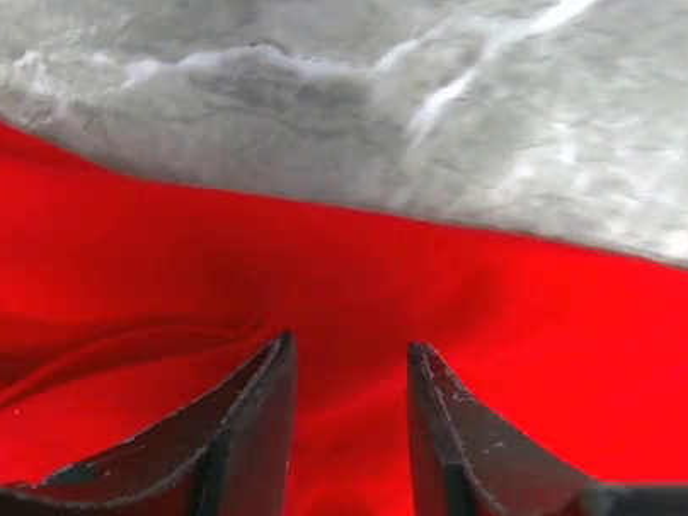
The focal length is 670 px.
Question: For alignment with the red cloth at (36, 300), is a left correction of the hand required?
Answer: yes

